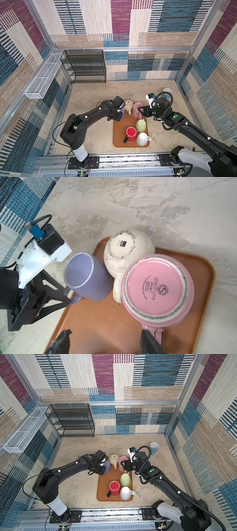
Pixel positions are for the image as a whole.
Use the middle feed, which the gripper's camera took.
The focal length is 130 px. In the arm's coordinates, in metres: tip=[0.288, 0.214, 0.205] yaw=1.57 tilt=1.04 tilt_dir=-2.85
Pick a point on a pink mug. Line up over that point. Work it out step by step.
Pink mug: at (156, 286)
Going straight down, the gripper lands at: (149, 340)
Gap right in the image ~ 0.037 m
Gap up in the image ~ 0.054 m
Image right, in the arm's axes = (cos(yaw), sin(yaw)) = (cos(1.57), sin(1.57)) = (0.001, 1.000)
Image up, in the arm's axes = (-sin(yaw), cos(yaw)) = (-1.000, 0.001)
Move = gap right * image right + gap up * image up = 0.037 * (0.001, 1.000) + 0.054 * (-1.000, 0.001) = (-0.054, 0.037) m
Goal = tip + move = (0.288, 0.214) + (-0.054, 0.037) = (0.234, 0.251) m
Distance to move = sqrt((-0.054)**2 + 0.037**2) = 0.065 m
Already lined up (within 0.02 m)? 0.065 >= 0.02, so no
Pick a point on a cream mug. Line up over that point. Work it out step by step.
Cream mug: at (127, 245)
Going straight down, the gripper lands at: (149, 340)
Gap right in the image ~ 0.002 m
Gap up in the image ~ 0.137 m
Image right, in the arm's axes = (cos(yaw), sin(yaw)) = (cos(1.57), sin(1.57)) = (0.001, 1.000)
Image up, in the arm's axes = (-sin(yaw), cos(yaw)) = (-1.000, 0.001)
Move = gap right * image right + gap up * image up = 0.002 * (0.001, 1.000) + 0.137 * (-1.000, 0.001) = (-0.137, 0.002) m
Goal = tip + move = (0.288, 0.214) + (-0.137, 0.002) = (0.151, 0.216) m
Distance to move = sqrt((-0.137)**2 + 0.002**2) = 0.137 m
Already lined up (within 0.02 m)? 0.137 >= 0.02, so no
